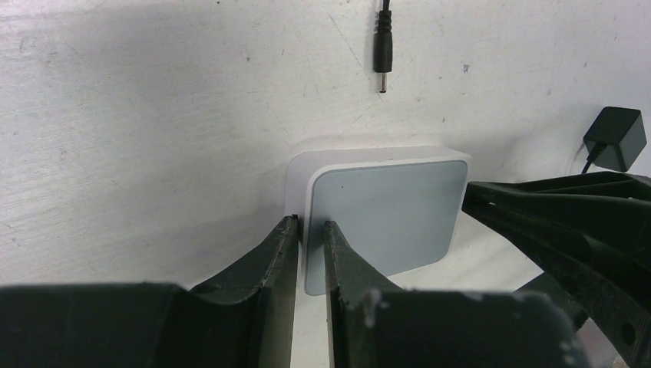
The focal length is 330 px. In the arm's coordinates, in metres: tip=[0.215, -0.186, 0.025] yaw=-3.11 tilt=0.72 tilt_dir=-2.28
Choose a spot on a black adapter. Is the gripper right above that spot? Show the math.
Black adapter: at (616, 137)
Going straight down, the gripper lands at: (293, 209)
Error right in the image ≈ 0.273 m
Error up in the image ≈ 0.012 m
Image right, in the arm's axes = (cos(yaw), sin(yaw)) = (cos(-3.11), sin(-3.11)) = (-1.000, -0.032)
Image up, in the arm's axes = (-sin(yaw), cos(yaw)) = (0.032, -1.000)
Move = error right × image right + error up × image up = 0.273 × (-1.000, -0.032) + 0.012 × (0.032, -1.000) = (-0.273, -0.021) m
New position = tip + move = (0.215, -0.186) + (-0.273, -0.021) = (-0.058, -0.207) m
Distance to move = √((-0.273)² + (-0.021)²) = 0.274 m
Lined up (within 0.02 m)? 0.274 ≥ 0.02, so no
